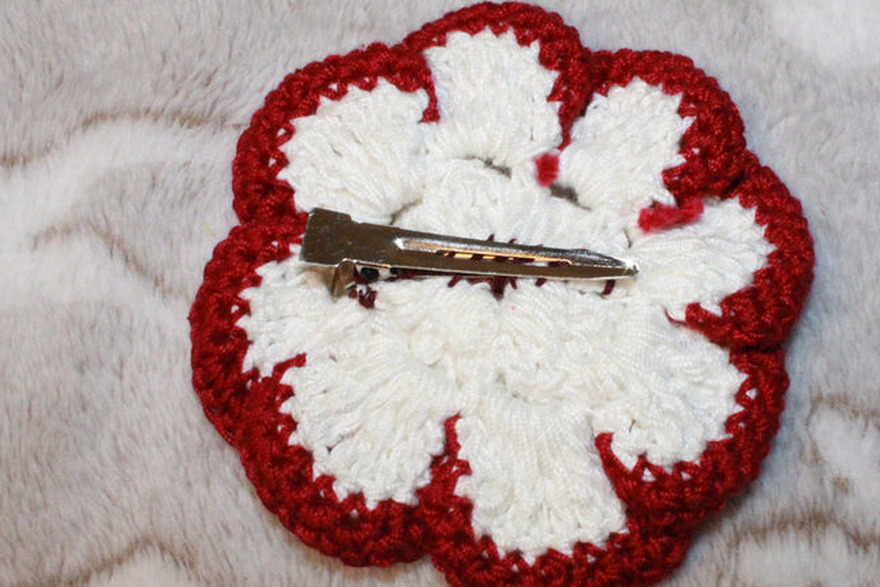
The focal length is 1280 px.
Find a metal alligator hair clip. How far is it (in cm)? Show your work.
Position in the image: (438, 254)
Opposite edges: (304, 242), (635, 269)
Size in the image = √((635 − 304)² + (269 − 242)²) = 332 px
True size ≈ 4.6 cm
Depth = focal length × true size / size in the image = 1280 × 4.6 / 332 = 17.7 cm
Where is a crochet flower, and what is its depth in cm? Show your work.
Position in the image: (505, 362)
Opposite edges: (195, 348), (811, 273)
Size in the image = √((811 − 195)² + (348 − 273)²) = 621 px
True size ≈ 8.6 cm
Depth = focal length × true size / size in the image = 1280 × 8.6 / 621 = 17.7 cm
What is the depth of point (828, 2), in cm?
21.0
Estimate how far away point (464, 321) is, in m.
0.178
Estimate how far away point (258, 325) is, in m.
0.179
